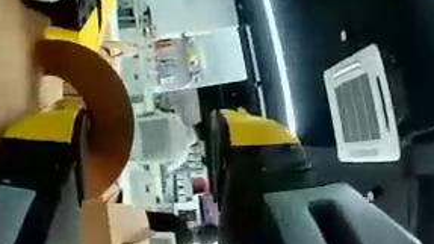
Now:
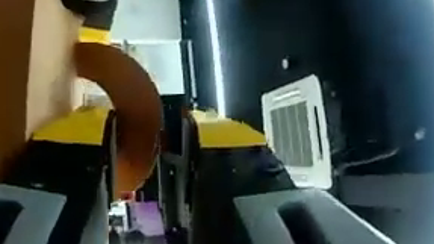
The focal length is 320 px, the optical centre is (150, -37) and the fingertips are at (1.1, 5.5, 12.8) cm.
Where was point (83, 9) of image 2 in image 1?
[46, 10]
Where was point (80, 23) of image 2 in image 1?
[48, 23]
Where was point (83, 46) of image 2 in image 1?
[46, 45]
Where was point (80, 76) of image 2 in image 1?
[49, 74]
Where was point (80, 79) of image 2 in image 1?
[52, 77]
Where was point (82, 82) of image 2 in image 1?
[57, 80]
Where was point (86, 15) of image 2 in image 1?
[50, 15]
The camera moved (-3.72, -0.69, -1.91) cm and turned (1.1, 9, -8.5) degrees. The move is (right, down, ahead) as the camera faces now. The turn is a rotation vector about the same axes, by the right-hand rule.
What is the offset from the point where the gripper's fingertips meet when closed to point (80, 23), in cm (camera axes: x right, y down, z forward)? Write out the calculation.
Match in image 1: (48, 23)
Lens distortion: small
Without the rotation = (48, 23) rotated by (-1.1, -9, 8.5) degrees = (-20, 13)
Disparity in x = -20 - 80 = -100 px
Pixels from centre = -20 - 150 = -170 px
Depth = (focal length × move right - pixels from centre × move ahead) / disparity = (320 × (-3.72) - (-170) × (-1.91)) / (-100) = (-1190.4 - 324.7) / (-100) = -1515.1 / (-100) = 15.2 cm
Right of the camera = (x - centre x) × depth / focal length = (80 - 150) × 15.2 / 320 = -3.3 cm
Down from the camera = (y - centre y) × depth / focal length = (23 - (-37)) × 15.2 / 320 = 2.9 cm
From the fingertips = (right, down, depth) - fingertips = (-3.3, 2.9, 15.2) - (1.1, 5.5, 12.8) = (-4.4, -2.6, 2.4) cm
If I closed now, would that point be between the fingertips? no
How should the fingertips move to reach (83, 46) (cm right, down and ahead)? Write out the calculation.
Match in image 1: (46, 45)
Lens distortion: small
Without the rotation = (46, 45) rotated by (-1.1, -9, 8.5) degrees = (-26, 36)
Disparity in x = -26 - 83 = -109 px
Pixels from centre = -26 - 150 = -176 px
Depth = (focal length × move right - pixels from centre × move ahead) / disparity = (320 × (-3.72) - (-176) × (-1.91)) / (-109) = (-1190.4 - 336.16) / (-109) = -1526.56 / (-109) = 14.0 cm
Right of the camera ≈ -3.0 cm
Down from the camera ≈ 3.8 cm
From the fingertips = (right, down, depth) - fingertips = (-3.0, 3.8, 14.0) - (1.1, 5.5, 12.8) = (-4.1, -1.7, 1.2) cm
If I closed now, would that point be between the fingertips? maybe
